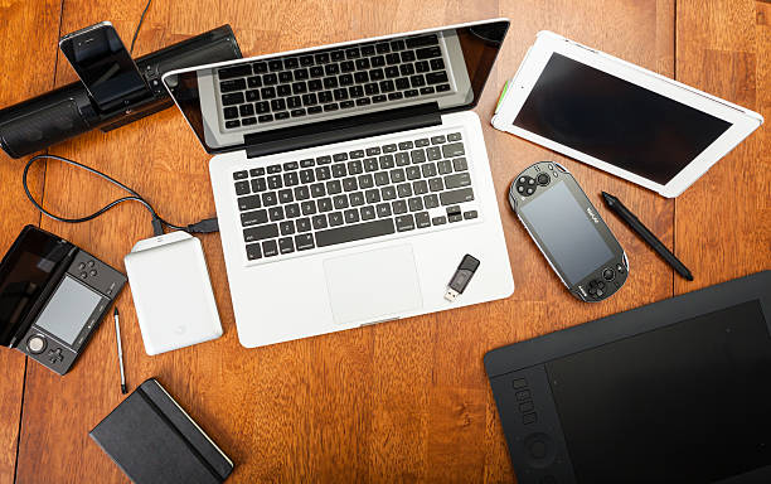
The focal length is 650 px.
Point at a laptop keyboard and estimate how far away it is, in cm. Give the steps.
Pixel: (354, 195)
Edge pixels: (241, 216), (468, 173)
Size in pixels = √((468 − 241)² + (216 − 173)²) = 231 px
Physical size ≈ 25.6 cm
Distance from the camera = focal length × physical size ÷ size in pixels = 650 × 25.6 ÷ 231 = 72.0 cm
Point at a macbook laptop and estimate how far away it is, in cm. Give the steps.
Pixel: (349, 178)
Edge pixels: (228, 274), (508, 24)
Size in pixels = √((508 − 228)² + (274 − 24)²) = 375 px
Physical size ≈ 41.4 cm
Distance from the camera = focal length × physical size ÷ size in pixels = 650 × 41.4 ÷ 375 = 71.8 cm
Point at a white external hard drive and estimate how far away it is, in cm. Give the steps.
Pixel: (171, 293)
Edge pixels: (159, 236), (183, 347)
Size in pixels = √((183 − 159)² + (347 − 236)²) = 114 px
Physical size ≈ 12.3 cm
Distance from the camera = focal length × physical size ÷ size in pixels = 650 × 12.3 ÷ 114 = 70.1 cm
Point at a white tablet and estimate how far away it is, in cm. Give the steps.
Pixel: (619, 115)
Edge pixels: (508, 82), (732, 148)
Size in pixels = √((732 − 508)² + (148 − 82)²) = 234 px
Physical size ≈ 24.4 cm
Distance from the camera = focal length × physical size ÷ size in pixels = 650 × 24.4 ÷ 234 = 67.8 cm
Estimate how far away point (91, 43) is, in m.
0.664
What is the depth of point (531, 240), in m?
0.751
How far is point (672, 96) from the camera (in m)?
0.644
